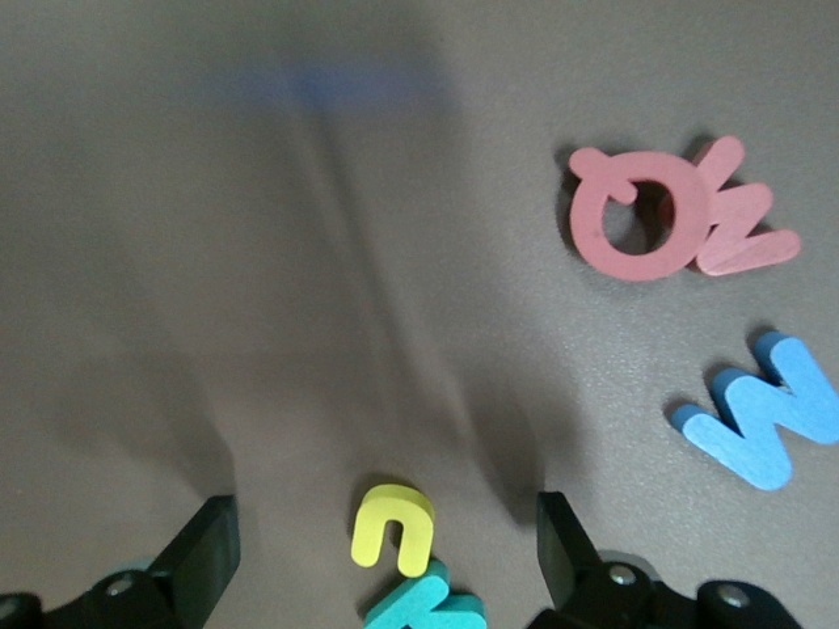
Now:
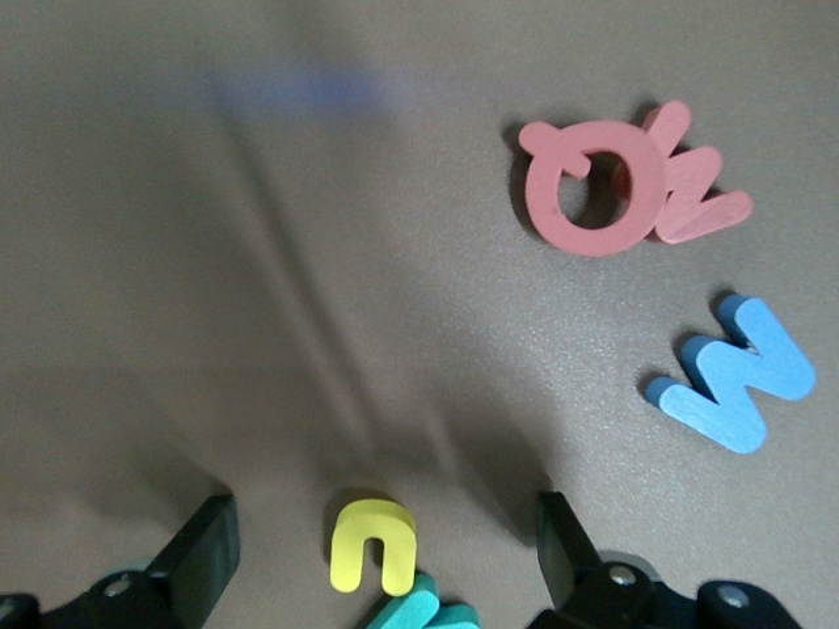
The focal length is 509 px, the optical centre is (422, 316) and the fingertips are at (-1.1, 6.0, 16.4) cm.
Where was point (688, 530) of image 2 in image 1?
[702, 557]
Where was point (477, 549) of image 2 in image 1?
[490, 545]
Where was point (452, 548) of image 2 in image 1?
[467, 541]
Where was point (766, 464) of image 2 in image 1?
[790, 504]
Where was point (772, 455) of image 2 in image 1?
[797, 496]
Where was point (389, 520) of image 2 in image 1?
[410, 506]
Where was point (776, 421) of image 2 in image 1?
[805, 462]
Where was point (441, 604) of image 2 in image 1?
[450, 592]
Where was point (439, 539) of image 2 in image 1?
[455, 530]
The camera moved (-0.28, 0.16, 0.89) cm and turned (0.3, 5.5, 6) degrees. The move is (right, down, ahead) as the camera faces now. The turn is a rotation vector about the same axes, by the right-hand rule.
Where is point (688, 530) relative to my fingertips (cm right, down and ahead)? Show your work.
Match in image 1: (702, 557)
Lens distortion: small
Corrected for the turn = (702, 557) rotated by (-0.3, -5.5, -6) degrees = (664, 522)
Disparity in x = 664 - 688 = -24 px
Pixels from centre = 664 - 422 = 242 px
Depth = (focal length * move right - pixels from centre * move ahead) / disparity = (509 * (-0.28) - 242 * 0.89) / (-24) = (-142.52 - 215.38) / (-24) = -357.9 / (-24) = 14.9 cm
Right of the camera = (x - centre x) * depth / focal length = (688 - 422) * 14.9 / 509 = 7.8 cm
Down from the camera = (y - centre y) * depth / focal length = (530 - 316) * 14.9 / 509 = 6.3 cm
Offset = (right, down, depth) - fingertips = (7.8, 6.3, 14.9) - (-1.1, 6.0, 16.4) = (8.9, 0.3, -1.5) cm
Between the fingers? no
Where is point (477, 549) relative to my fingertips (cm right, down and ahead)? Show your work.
Match in image 1: (490, 545)
Lens distortion: small
Corrected for the turn = (490, 545) rotated by (-0.3, -5.5, -6) degrees = (464, 540)
Disparity in x = 464 - 477 = -13 px
Pixels from centre = 464 - 422 = 42 px
Depth = (focal length * move right - pixels from centre * move ahead) / disparity = (509 * (-0.28) - 42 * 0.89) / (-13) = (-142.52 - 37.38) / (-13) = -179.9 / (-13) = 13.8 cm
Right of the camera = (x - centre x) * depth / focal length = (477 - 422) * 13.8 / 509 = 1.5 cm
Down from the camera = (y - centre y) * depth / focal length = (549 - 316) * 13.8 / 509 = 6.3 cm
Offset = (right, down, depth) - fingertips = (1.5, 6.3, 13.8) - (-1.1, 6.0, 16.4) = (2.6, 0.3, -2.6) cm
Between the fingers? maybe
